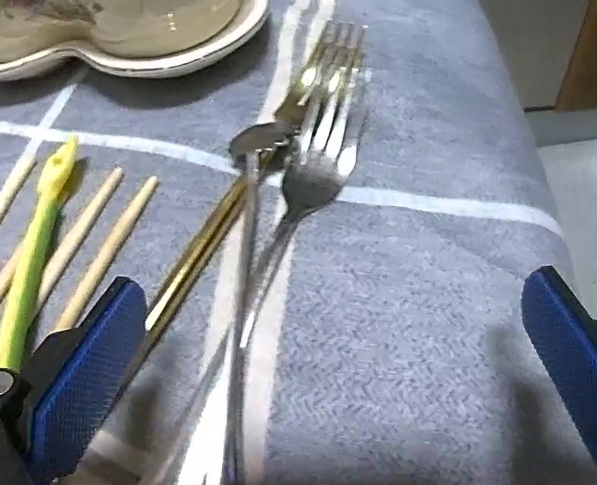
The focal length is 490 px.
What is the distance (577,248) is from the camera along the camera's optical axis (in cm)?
72.0

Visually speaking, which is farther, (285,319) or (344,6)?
(344,6)

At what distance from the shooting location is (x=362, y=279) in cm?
15.6

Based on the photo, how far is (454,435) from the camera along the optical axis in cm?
12.6

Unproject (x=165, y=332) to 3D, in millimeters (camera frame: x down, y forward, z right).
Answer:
(30, 151, -42)

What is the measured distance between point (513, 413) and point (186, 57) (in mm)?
184

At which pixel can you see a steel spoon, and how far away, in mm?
(256, 144), 189 mm

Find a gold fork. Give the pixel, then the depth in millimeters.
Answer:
(312, 74), 209 millimeters

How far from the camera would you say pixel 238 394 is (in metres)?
0.139

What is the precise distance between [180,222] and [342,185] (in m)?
0.061

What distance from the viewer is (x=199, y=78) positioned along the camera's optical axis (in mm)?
221

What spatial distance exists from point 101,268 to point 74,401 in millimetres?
88

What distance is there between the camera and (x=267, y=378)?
5.54 inches

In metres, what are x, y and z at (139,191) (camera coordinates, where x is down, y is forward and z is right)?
(-0.018, 0.184, -0.063)

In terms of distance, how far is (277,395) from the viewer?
137 mm

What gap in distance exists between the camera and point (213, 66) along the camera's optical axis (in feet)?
0.739

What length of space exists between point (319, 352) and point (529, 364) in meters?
0.064

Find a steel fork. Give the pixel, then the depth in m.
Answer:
(327, 161), 0.184 m

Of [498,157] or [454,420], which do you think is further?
[498,157]
